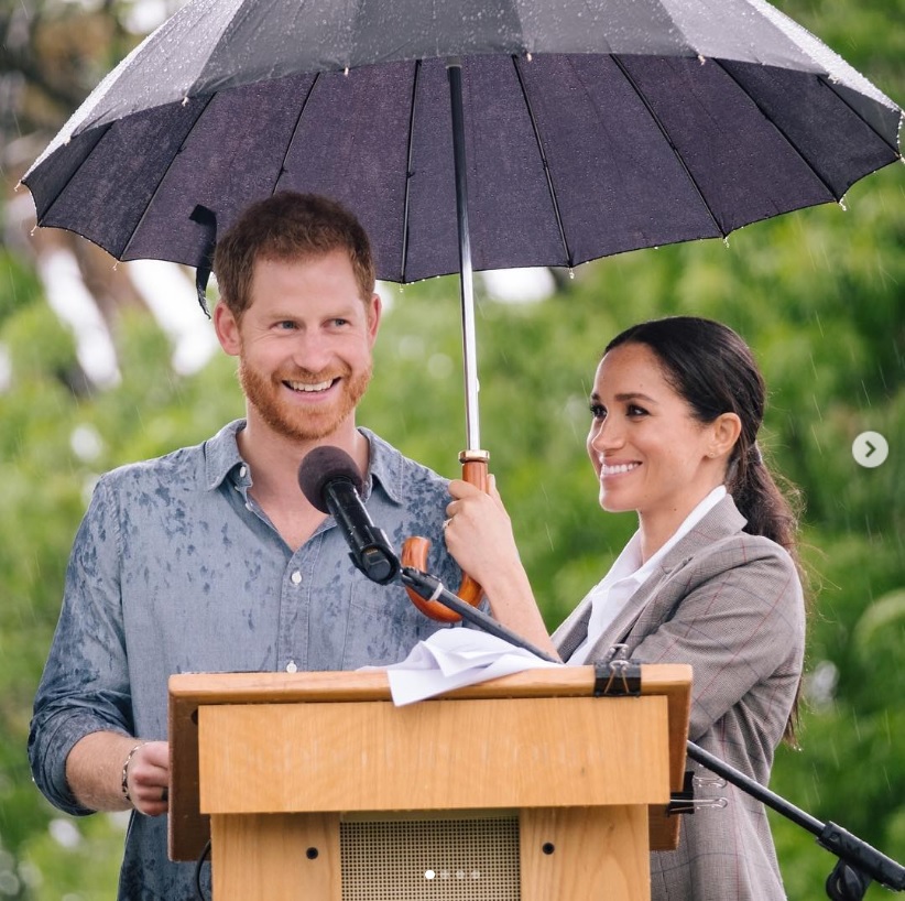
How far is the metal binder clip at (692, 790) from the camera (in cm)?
660.5
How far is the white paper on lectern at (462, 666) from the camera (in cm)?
586.7
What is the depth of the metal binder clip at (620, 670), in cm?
581.2
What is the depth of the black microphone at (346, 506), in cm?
696.9
